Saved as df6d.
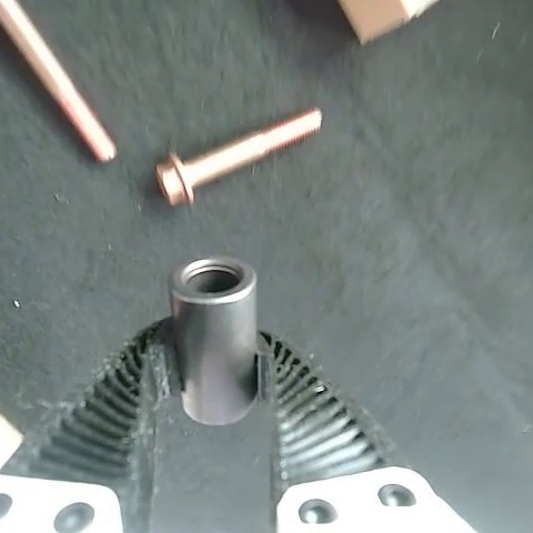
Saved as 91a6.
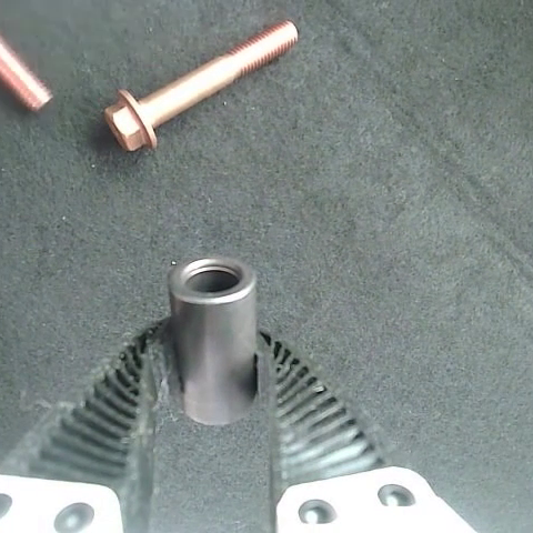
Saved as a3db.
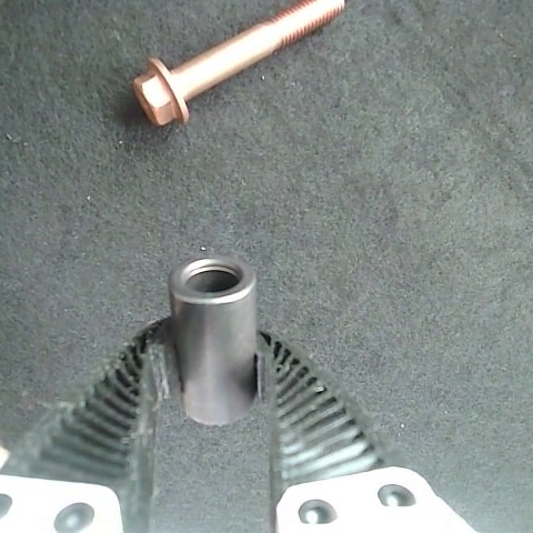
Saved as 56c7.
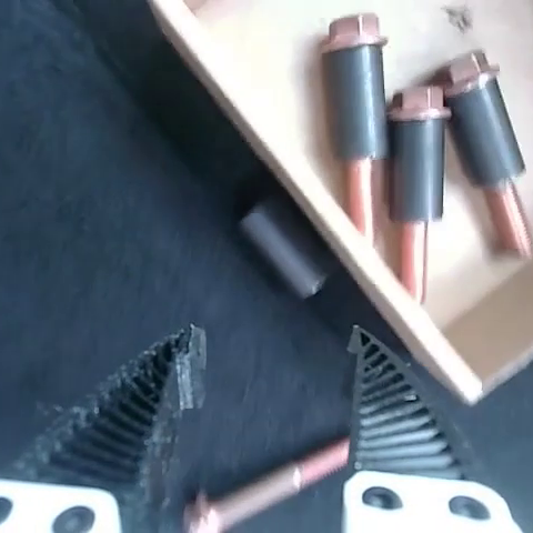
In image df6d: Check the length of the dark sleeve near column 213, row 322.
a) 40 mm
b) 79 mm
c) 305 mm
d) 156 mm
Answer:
a) 40 mm
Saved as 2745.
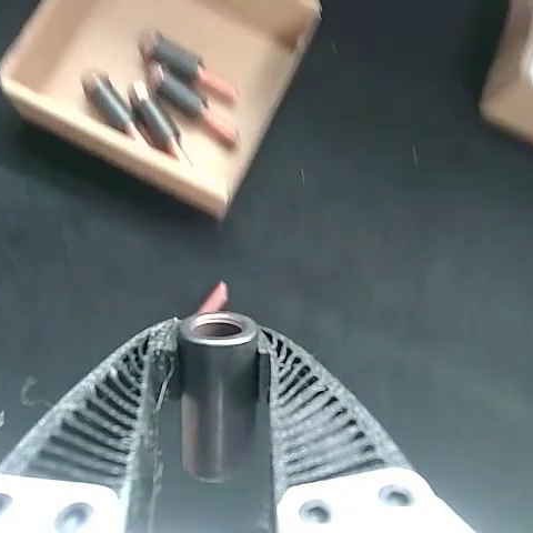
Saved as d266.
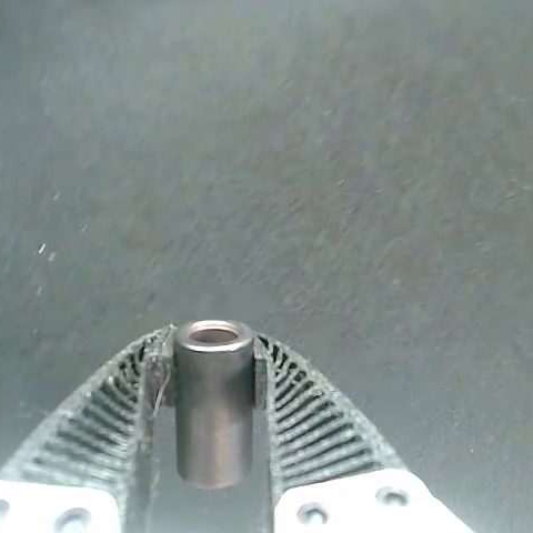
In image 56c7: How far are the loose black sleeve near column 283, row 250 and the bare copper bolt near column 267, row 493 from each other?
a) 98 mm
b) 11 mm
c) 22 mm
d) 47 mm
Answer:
a) 98 mm
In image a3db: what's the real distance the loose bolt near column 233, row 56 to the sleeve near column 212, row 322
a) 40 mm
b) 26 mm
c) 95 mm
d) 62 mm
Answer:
c) 95 mm
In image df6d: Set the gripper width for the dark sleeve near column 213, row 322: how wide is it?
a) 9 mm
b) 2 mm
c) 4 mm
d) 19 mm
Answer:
d) 19 mm
